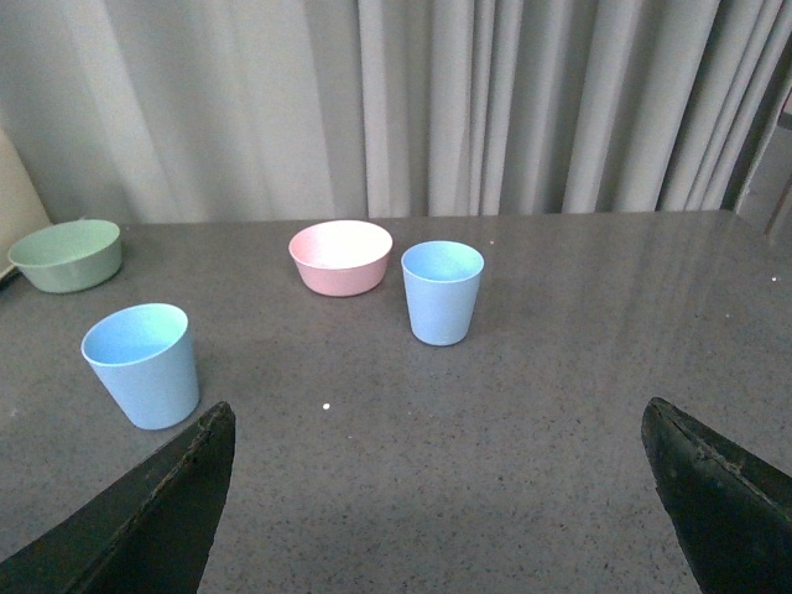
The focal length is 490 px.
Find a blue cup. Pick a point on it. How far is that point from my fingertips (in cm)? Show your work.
Where the fingertips would meet: pixel (435, 413), depth ≈ 10.0 cm
Blue cup: pixel (441, 269), depth ≈ 50.6 cm
Ahead = object depth − fingertip depth = 50.6 − 10.0 = 40.6 cm
Right of the fingertips ≈ 3.8 cm
Down from the fingertips ≈ -5.7 cm
Distance = √(ahead² + right² + down²) = √(40.6² + 3.8² + (-5.7)²) = 41.2 cm
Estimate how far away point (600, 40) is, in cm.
61.9
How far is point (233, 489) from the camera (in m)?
0.35
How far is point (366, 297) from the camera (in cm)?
56.2
